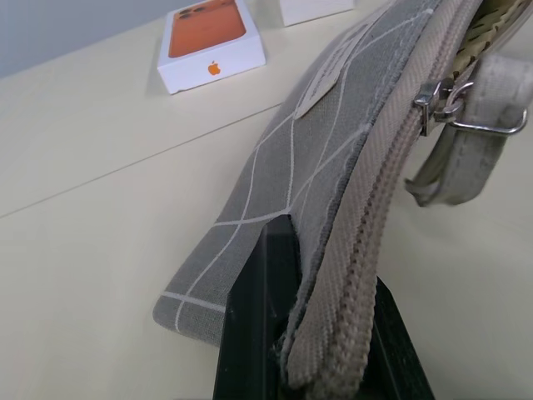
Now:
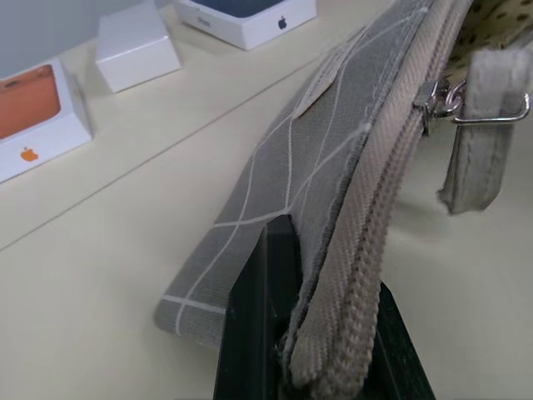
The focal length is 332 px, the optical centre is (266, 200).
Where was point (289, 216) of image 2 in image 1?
on the gripper
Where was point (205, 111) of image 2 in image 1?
hidden
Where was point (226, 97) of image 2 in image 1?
hidden
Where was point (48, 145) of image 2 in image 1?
[226, 64]
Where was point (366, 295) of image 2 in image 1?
on the gripper
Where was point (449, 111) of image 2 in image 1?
on the gripper
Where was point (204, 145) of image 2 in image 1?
hidden
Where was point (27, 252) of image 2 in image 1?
[206, 148]
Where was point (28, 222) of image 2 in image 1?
[206, 125]
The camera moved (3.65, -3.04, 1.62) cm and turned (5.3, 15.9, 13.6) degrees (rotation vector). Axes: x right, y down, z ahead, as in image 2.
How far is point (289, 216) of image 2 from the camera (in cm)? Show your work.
In image 1: it moves with the camera, so can't triangulate
Estimated depth ≈ 9.0 cm
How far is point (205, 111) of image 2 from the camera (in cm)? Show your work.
In image 1: hidden, so can't triangulate
Estimated depth ≈ 27.6 cm
